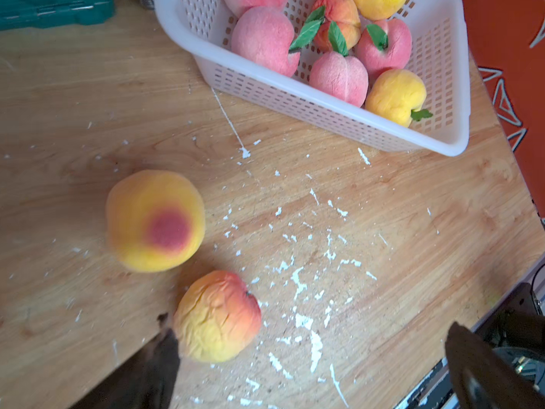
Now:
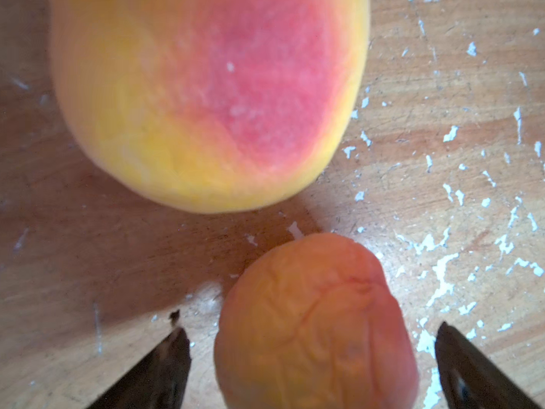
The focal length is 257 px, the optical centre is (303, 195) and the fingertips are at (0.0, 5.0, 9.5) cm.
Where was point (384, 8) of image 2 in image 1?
[228, 171]
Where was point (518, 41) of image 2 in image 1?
[300, 162]
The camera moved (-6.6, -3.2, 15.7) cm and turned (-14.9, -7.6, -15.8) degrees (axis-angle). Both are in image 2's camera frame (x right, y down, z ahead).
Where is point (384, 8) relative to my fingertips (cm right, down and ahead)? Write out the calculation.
Match in image 1: (228, 171)
Lens distortion: small
With the camera's turn undone = (228, 171) rotated by (14.9, 7.6, 15.8) degrees = (279, 87)
Disparity in x = 279 - 384 = -105 px
Pixels from centre = 279 - 303 = -24 px
Depth = (focal length * move right - pixels from centre * move ahead) / disparity = (257 * (-6.6) - (-24) * 15.7) / (-105) = (-1696.2 - (-376.8)) / (-105) = -1319.4 / (-105) = 12.6 cm
Right of the camera: about 3.9 cm
Down from the camera: about -8.6 cm
From the fingertips = (right, down, depth) - fingertips = (3.9, -8.6, 12.6) - (0.0, 5.0, 9.5) = (3.9, -13.6, 3.1) cm
Between the fingers? no
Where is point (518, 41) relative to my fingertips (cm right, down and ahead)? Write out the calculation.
Match in image 1: (300, 162)
Lens distortion: small
With the camera's turn undone = (300, 162) rotated by (14.9, 7.6, 15.8) degrees = (355, 96)
Disparity in x = 355 - 518 = -163 px
Pixels from centre = 355 - 303 = 52 px
Depth = (focal length * move right - pixels from centre * move ahead) / disparity = (257 * (-6.6) - 52 * 15.7) / (-163) = (-1696.2 - 816.4) / (-163) = -2512.6 / (-163) = 15.4 cm
Right of the camera: about 12.9 cm
Down from the camera: about -8.6 cm
From the fingertips = (right, down, depth) - fingertips = (12.9, -8.6, 15.4) - (0.0, 5.0, 9.5) = (12.9, -13.6, 5.9) cm
Between the fingers? no
